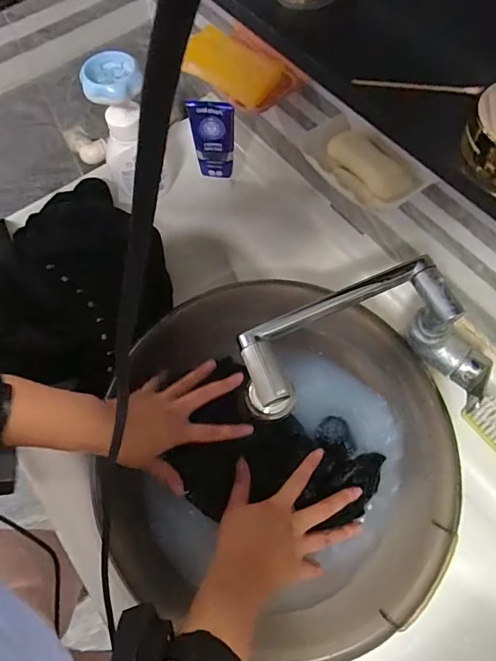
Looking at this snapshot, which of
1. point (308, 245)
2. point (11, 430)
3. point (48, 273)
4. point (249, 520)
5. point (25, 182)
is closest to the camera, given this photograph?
point (11, 430)

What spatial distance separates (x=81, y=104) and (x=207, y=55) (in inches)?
12.48

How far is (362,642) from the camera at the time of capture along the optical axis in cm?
38.4

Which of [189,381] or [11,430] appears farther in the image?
[189,381]

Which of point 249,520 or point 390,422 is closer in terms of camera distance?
point 249,520

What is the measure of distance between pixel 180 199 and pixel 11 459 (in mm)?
435

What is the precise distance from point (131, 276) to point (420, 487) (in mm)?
398

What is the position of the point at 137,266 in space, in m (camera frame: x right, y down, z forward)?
(-0.134, -0.077, 0.543)

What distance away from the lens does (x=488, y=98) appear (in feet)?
0.926

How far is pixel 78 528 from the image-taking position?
520 millimetres

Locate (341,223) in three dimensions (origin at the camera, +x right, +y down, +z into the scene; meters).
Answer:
(0.128, -0.146, 0.617)

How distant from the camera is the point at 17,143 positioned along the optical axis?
75.5 centimetres

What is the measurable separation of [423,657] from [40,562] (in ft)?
1.466

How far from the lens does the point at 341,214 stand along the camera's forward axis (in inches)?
24.46

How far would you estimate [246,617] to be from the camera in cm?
37.3

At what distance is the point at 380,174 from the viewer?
46.6 cm

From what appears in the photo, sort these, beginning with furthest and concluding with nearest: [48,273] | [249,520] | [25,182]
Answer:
[25,182]
[48,273]
[249,520]

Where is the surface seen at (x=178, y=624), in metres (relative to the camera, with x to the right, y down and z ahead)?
(-0.054, 0.231, 0.354)

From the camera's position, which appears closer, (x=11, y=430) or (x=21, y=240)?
(x=11, y=430)

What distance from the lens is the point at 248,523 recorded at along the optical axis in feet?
1.474

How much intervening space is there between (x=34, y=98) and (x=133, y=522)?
0.660m

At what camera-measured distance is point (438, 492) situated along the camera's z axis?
418 millimetres

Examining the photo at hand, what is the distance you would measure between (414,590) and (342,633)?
0.241 feet
